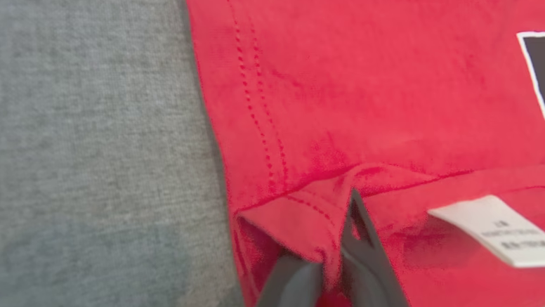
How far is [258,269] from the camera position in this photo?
89 millimetres

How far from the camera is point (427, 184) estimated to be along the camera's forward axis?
10.6cm

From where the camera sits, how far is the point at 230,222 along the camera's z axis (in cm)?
9.3

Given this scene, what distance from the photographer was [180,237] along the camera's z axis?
0.09m

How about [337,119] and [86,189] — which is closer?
[86,189]

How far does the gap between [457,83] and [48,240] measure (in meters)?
0.14

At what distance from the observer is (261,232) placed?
0.09m

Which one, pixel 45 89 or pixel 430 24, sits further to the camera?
pixel 430 24

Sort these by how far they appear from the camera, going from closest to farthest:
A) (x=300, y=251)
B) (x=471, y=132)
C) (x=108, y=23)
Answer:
(x=300, y=251)
(x=108, y=23)
(x=471, y=132)

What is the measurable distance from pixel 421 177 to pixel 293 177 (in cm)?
4.6

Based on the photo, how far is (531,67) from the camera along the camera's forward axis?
144mm

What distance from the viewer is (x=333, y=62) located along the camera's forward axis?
0.377 ft

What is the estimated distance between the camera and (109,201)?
0.09 meters

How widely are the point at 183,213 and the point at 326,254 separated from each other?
39 mm

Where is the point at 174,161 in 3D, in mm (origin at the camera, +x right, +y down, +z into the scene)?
(-25, 2, 95)

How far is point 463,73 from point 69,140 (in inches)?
5.35

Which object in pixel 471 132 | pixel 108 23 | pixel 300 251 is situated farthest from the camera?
pixel 471 132

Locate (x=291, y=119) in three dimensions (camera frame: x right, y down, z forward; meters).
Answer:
(0.006, -0.010, 0.105)

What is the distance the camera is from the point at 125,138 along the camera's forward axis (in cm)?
9.3

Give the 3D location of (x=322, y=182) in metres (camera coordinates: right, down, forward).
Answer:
(0.014, 0.008, 0.097)

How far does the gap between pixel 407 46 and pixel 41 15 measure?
114mm

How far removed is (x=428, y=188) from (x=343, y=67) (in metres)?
0.05
